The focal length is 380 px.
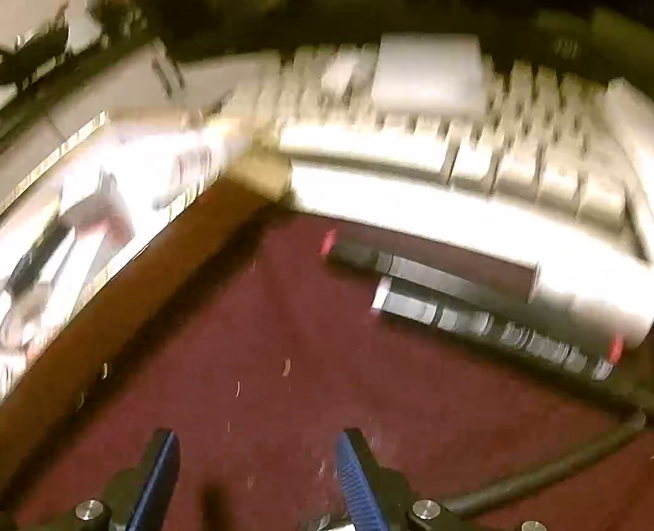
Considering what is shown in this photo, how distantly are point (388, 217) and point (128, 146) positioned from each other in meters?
0.27

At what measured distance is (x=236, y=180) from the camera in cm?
19.4

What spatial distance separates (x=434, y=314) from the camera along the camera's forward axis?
0.15 m

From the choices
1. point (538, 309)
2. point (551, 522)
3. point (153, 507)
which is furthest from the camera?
point (538, 309)

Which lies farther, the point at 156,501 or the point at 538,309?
the point at 538,309

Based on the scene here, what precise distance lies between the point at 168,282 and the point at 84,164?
22.5cm

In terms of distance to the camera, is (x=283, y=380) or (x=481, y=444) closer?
(x=481, y=444)

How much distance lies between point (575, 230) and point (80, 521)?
8.98 inches

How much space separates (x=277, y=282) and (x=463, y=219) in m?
0.10

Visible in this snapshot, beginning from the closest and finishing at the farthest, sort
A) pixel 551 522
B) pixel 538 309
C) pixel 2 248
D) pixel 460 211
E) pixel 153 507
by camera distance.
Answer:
pixel 153 507, pixel 551 522, pixel 538 309, pixel 460 211, pixel 2 248

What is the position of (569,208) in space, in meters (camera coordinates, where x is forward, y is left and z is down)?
(0.166, -0.125, -0.035)

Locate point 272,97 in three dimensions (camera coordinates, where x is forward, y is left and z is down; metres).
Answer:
(0.267, 0.036, -0.129)

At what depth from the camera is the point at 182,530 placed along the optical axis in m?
0.11

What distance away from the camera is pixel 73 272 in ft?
0.57

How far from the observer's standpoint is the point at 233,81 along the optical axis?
1206mm

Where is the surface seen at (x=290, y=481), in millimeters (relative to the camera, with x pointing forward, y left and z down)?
(123, 11, 78)

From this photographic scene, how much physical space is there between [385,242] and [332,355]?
0.07 metres

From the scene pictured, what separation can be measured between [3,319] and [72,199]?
0.10 m

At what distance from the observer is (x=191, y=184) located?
19.8cm

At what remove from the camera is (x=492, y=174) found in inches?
7.14

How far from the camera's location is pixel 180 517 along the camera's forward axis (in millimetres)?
116

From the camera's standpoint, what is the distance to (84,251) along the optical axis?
0.18 m

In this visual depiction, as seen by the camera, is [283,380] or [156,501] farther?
[283,380]
